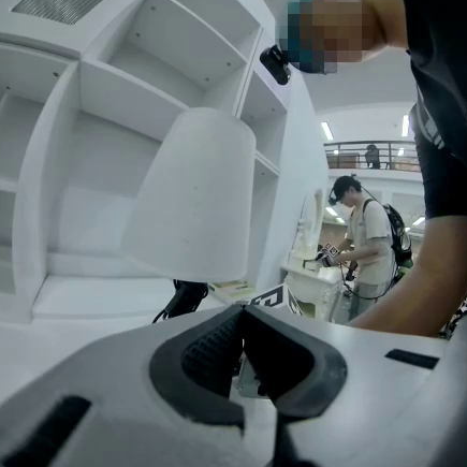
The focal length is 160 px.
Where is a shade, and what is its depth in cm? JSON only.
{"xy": [189, 222], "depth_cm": 13.5}
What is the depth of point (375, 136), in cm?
350.0
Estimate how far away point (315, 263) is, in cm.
131.8
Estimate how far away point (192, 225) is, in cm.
13.6
